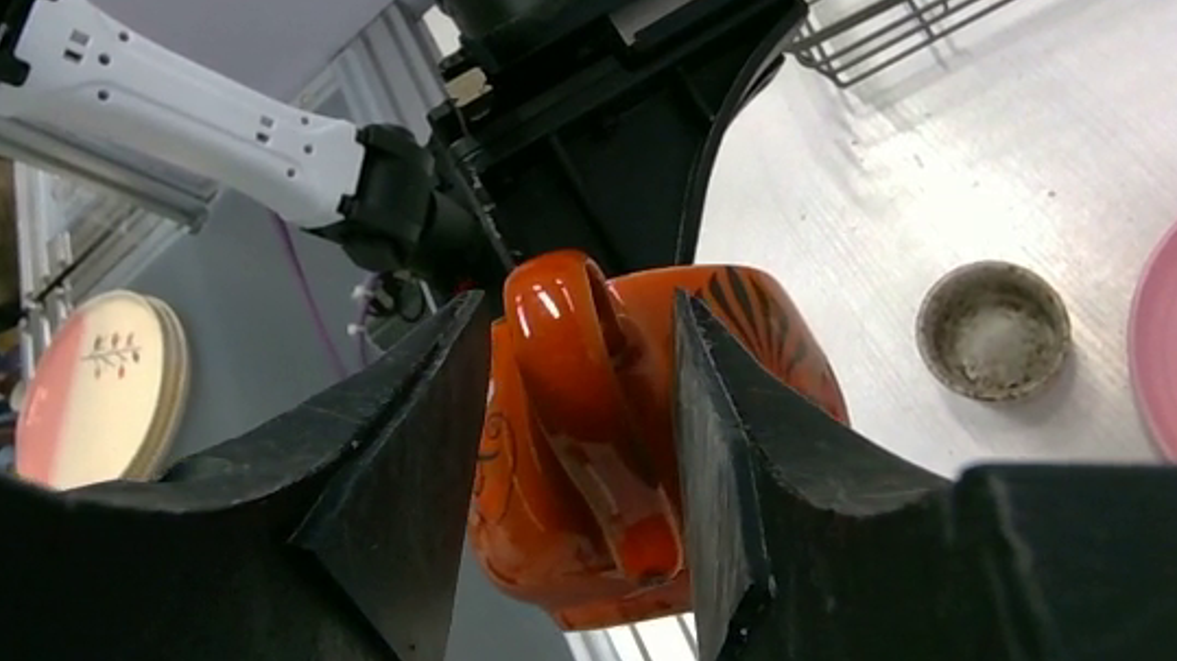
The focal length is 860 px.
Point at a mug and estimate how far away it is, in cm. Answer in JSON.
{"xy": [577, 494], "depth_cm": 14.4}
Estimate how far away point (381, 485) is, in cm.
8.2
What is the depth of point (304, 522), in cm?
6.3
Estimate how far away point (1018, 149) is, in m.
0.495
